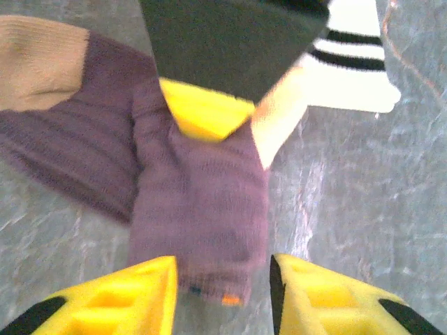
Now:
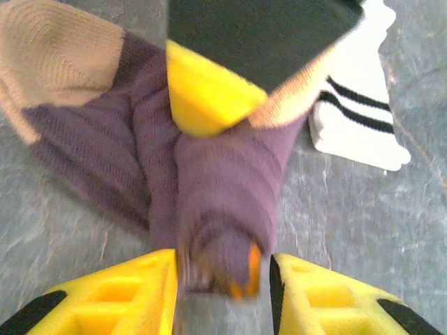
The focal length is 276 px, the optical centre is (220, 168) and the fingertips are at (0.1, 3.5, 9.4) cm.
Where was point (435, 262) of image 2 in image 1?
[437, 205]
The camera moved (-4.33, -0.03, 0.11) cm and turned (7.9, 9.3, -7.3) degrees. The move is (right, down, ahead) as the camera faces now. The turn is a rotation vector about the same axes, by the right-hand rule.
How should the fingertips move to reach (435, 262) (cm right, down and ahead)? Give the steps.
Match in image 1: (437, 205)
Lens distortion: small
With the camera's turn undone = (437, 205) rotated by (-7.9, -9.3, 7.3) degrees = (370, 262)
Shift in x = 370 - 435 = -65 px
Pixels from centre = 370 - 220 = 150 px
Depth = (focal length · move right - pixels from centre · move ahead) / shift = (276 · (-4.33) - 150 · 0.11) / (-65) = (-1195.08 - 16.5) / (-65) = -1211.58 / (-65) = 18.6 cm
Right of the camera ≈ 14.7 cm
Down from the camera ≈ 6.4 cm
Offset = (right, down, depth) - fingertips = (14.7, 6.4, 18.6) - (0.1, 3.5, 9.4) = (14.6, 2.9, 9.2) cm
Between the fingers? no
